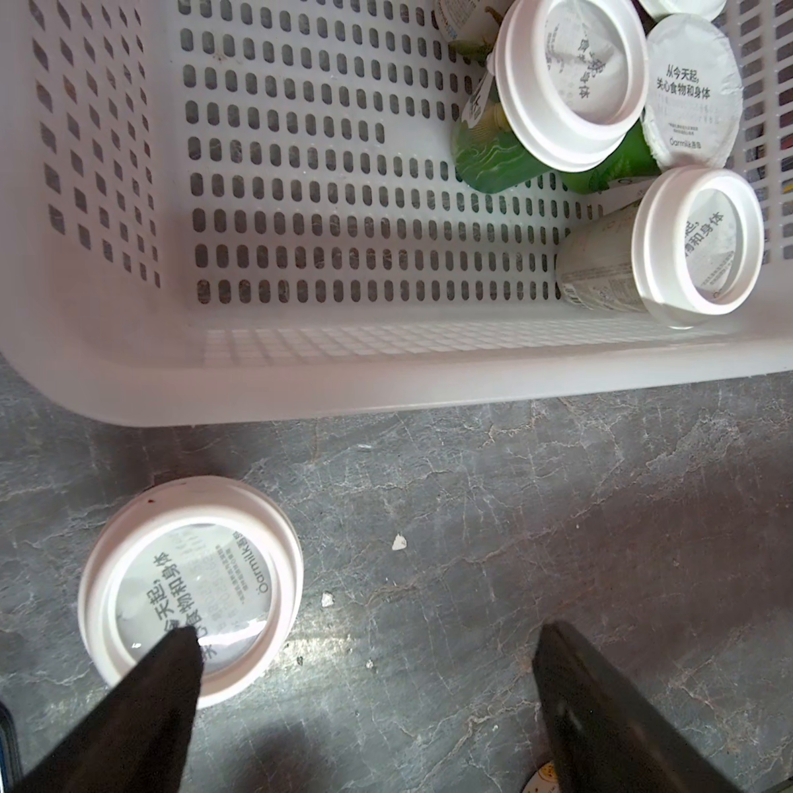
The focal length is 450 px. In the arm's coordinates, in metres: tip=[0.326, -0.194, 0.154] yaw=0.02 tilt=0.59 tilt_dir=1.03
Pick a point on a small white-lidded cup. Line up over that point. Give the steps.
Small white-lidded cup: pixel (195, 557)
Where the gripper would land: (304, 545)
Offset right in the image: about -0.037 m
Offset up in the image: about -0.002 m
Image right, in the arm's axes = (cos(yaw), sin(yaw)) = (cos(0.02), sin(0.02)) = (1.000, 0.020)
Image up, in the arm's axes = (-sin(yaw), cos(yaw)) = (-0.020, 1.000)
Move = offset right * image right + offset up * image up = -0.037 * (1.000, 0.020) + (-0.002) * (-0.020, 1.000) = (-0.037, -0.003) m
Target = tip + move = (0.326, -0.194) + (-0.037, -0.003) = (0.289, -0.197) m
Distance to move = sqrt((-0.037)^2 + (-0.003)^2) = 0.037 m
Already lined up (within 0.02 m)? 0.037 >= 0.02, so no
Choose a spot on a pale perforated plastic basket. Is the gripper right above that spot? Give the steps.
Pale perforated plastic basket: pixel (235, 246)
Where the gripper would land: (304, 545)
Offset right in the image: about -0.022 m
Offset up in the image: about 0.120 m
Image right, in the arm's axes = (cos(yaw), sin(yaw)) = (cos(0.02), sin(0.02)) = (1.000, 0.020)
Image up, in the arm's axes = (-sin(yaw), cos(yaw)) = (-0.020, 1.000)
Move = offset right * image right + offset up * image up = -0.022 * (1.000, 0.020) + 0.120 * (-0.020, 1.000) = (-0.024, 0.120) m
Target = tip + move = (0.326, -0.194) + (-0.024, 0.120) = (0.302, -0.074) m
Distance to move = sqrt((-0.024)^2 + 0.120^2) = 0.122 m
Lined up (within 0.02 m)? 0.122 >= 0.02, so no
